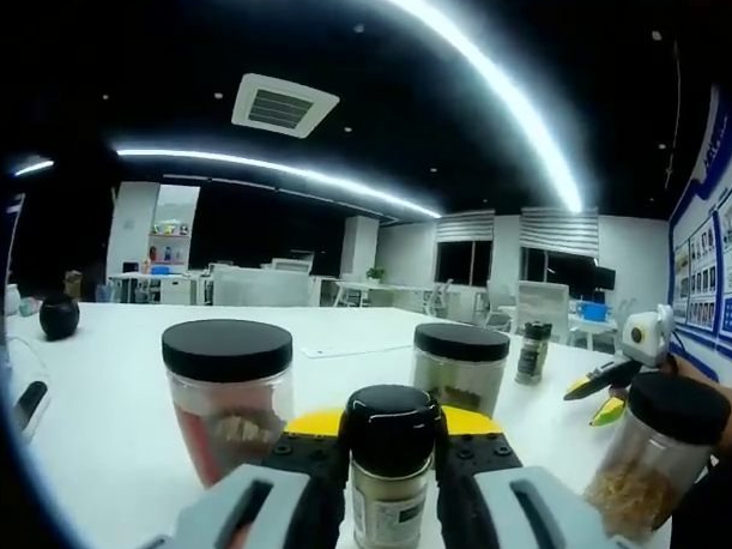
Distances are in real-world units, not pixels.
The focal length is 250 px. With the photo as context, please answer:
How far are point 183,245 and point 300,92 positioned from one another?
271.3 centimetres

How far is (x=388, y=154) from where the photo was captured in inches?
121.21

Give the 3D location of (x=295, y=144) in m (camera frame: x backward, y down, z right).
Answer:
(-2.901, -1.705, -0.940)

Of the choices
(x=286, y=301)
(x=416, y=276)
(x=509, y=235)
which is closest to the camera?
(x=286, y=301)

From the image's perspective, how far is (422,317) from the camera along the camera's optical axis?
3.578 feet

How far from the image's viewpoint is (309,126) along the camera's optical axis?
2387mm

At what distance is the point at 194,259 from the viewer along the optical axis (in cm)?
369.8

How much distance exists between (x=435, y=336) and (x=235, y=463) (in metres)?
0.162

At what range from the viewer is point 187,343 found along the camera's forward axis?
0.329 ft

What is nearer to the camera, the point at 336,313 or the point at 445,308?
the point at 336,313

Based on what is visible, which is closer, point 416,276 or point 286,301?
point 286,301

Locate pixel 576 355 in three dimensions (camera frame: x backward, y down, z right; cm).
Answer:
(-50.7, 22.0, 60.2)

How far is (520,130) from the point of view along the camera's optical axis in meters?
1.943

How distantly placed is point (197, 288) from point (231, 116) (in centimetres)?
220.7

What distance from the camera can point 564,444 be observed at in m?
0.163

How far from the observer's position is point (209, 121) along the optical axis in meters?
2.097

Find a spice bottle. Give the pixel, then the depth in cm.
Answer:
(391,466), 7.9 cm

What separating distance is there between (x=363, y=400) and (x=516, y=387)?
14.69 inches
